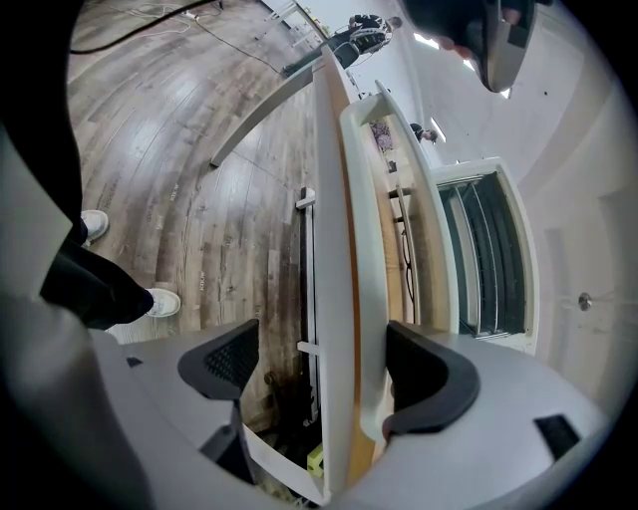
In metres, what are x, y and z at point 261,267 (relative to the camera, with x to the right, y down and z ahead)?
(-0.342, 0.095, 0.855)

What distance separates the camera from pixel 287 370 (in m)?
0.83

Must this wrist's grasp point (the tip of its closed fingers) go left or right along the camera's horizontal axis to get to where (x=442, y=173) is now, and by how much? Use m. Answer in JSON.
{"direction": "right", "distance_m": 0.255}

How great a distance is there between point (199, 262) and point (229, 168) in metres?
0.58

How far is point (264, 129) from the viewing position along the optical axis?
103.4 centimetres

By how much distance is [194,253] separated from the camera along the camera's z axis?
0.58m

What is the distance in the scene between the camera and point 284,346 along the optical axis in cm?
86.3

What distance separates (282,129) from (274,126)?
0.10m

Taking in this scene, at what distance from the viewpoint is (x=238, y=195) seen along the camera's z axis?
2.627 ft

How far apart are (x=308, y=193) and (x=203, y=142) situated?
0.83m

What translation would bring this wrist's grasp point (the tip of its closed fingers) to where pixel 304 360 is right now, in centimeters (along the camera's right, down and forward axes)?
(-10.2, 73.0, 84.0)

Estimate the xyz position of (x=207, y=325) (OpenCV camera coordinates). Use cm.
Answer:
(-51.5, 34.1, 56.2)

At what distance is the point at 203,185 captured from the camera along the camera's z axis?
63.7cm

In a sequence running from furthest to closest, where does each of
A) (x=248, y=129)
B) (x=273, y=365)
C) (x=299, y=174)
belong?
1. (x=299, y=174)
2. (x=273, y=365)
3. (x=248, y=129)

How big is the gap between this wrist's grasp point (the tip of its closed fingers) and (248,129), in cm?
75.4

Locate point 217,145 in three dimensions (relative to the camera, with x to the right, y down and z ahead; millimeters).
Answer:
(-620, -644, 704)

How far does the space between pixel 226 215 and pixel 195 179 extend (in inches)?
9.97

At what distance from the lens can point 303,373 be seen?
3.005 ft

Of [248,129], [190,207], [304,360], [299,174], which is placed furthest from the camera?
[299,174]

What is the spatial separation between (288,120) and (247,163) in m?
0.96

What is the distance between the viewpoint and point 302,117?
61.57 inches

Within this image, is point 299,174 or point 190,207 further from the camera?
point 299,174

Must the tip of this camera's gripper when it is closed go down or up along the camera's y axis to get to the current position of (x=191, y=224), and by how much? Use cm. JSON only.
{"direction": "up", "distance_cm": 17.9}

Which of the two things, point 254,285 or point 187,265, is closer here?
point 187,265

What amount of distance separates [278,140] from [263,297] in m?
1.29

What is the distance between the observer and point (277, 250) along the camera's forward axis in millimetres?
975

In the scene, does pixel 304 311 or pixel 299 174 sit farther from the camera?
pixel 299 174
